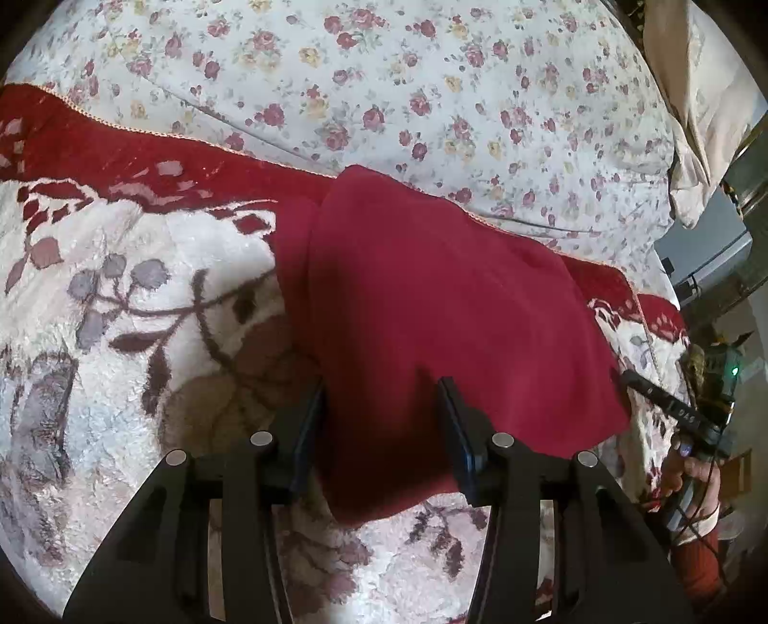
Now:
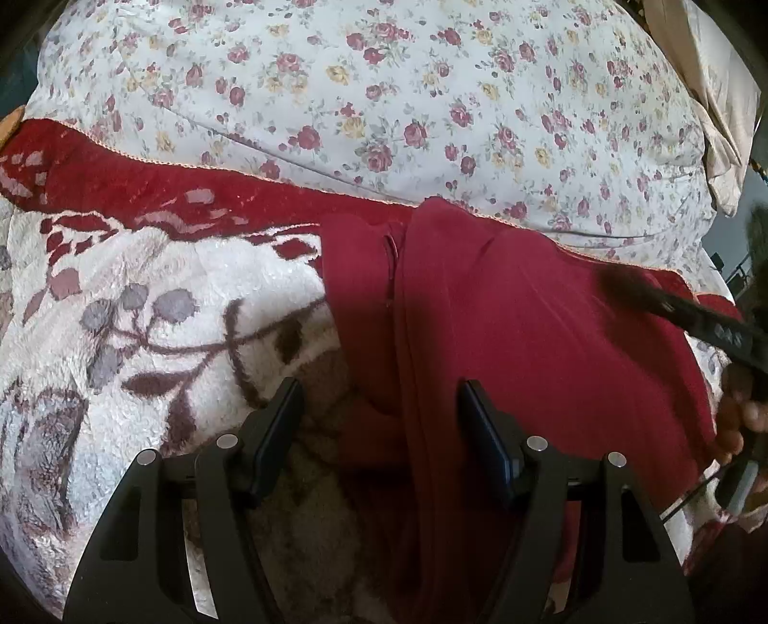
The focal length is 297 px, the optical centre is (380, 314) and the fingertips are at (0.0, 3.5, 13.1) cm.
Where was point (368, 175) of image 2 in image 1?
[324, 153]
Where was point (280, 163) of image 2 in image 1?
[244, 136]
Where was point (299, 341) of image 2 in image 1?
[252, 305]
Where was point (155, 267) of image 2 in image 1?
[131, 238]
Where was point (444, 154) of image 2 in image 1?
[398, 139]
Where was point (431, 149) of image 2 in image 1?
[386, 134]
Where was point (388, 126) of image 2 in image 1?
[348, 110]
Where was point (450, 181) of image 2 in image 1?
[400, 164]
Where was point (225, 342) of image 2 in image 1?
[193, 306]
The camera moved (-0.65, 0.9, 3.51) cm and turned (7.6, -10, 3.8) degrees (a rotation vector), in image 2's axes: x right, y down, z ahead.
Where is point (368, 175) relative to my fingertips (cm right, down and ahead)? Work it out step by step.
Same point in image 1: (324, 153)
Lens distortion: too large to triangulate
Depth by eye ≈ 28.7 cm
Right of the camera ≈ -1.2 cm
Down from the camera ≈ -14.6 cm
From the fingertips = (right, down, depth) − fingertips = (-1.2, -14.6, 28.7) − (0.0, 3.5, 13.1) = (-1.2, -18.1, 15.6) cm
Between the fingers? no
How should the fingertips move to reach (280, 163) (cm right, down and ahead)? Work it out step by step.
Same point in image 1: (244, 136)
Lens distortion: too large to triangulate
Depth by eye ≈ 26.7 cm
Right of the camera ≈ -10.4 cm
Down from the camera ≈ -15.7 cm
From the fingertips = (right, down, depth) − fingertips = (-10.4, -15.7, 26.7) − (0.0, 3.5, 13.1) = (-10.4, -19.2, 13.6) cm
Between the fingers? no
